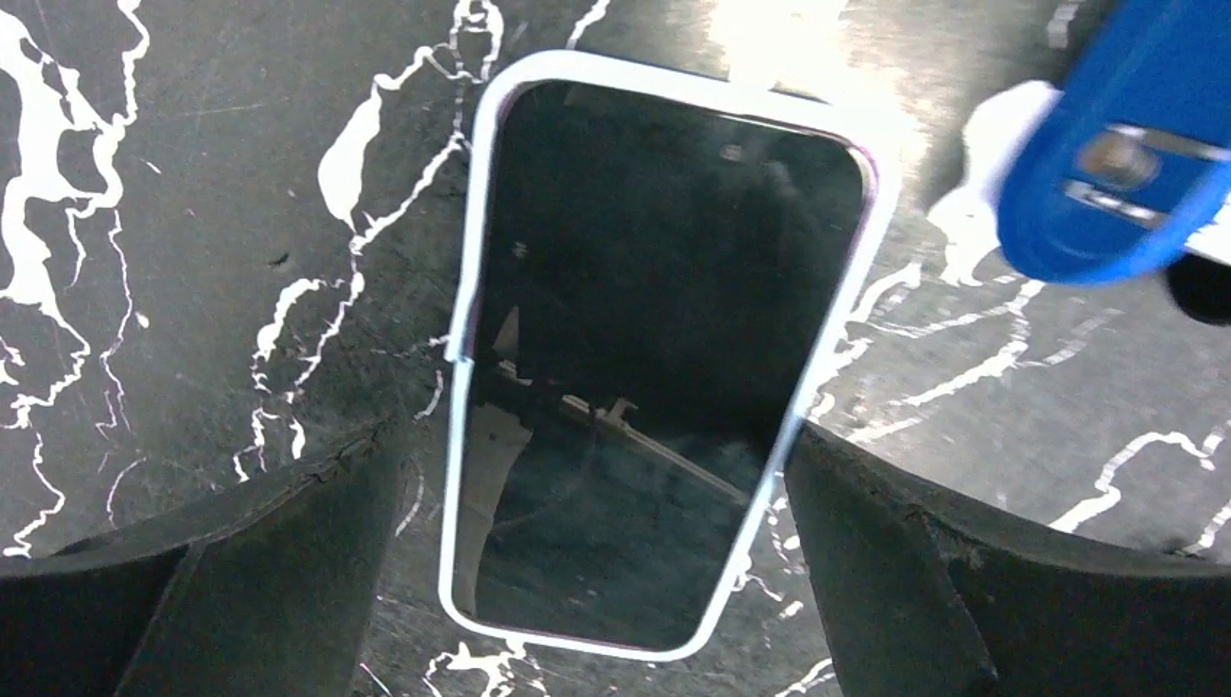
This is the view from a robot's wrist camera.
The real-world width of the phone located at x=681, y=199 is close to 7.6cm.
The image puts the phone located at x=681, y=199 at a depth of 11.3cm.
